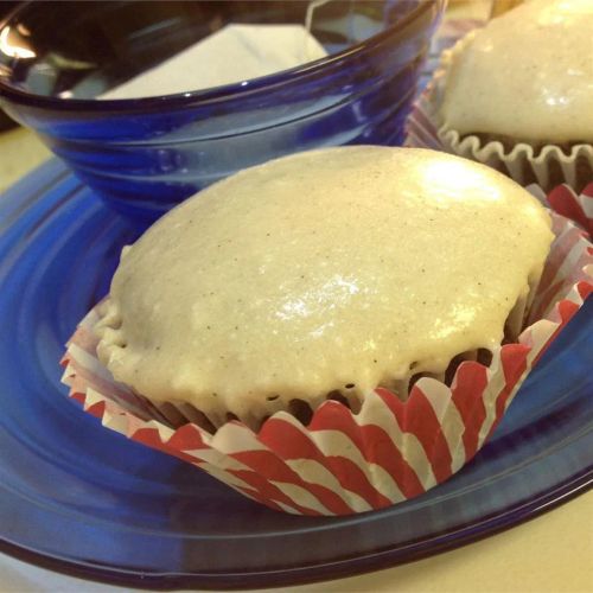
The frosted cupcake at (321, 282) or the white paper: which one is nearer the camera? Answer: frosted cupcake
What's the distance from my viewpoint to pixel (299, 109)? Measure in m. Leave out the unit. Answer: 0.221
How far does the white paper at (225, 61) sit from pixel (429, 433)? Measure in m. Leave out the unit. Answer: 0.116
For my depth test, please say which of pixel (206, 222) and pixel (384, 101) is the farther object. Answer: pixel (384, 101)
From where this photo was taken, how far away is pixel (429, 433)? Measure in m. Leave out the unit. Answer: 0.184
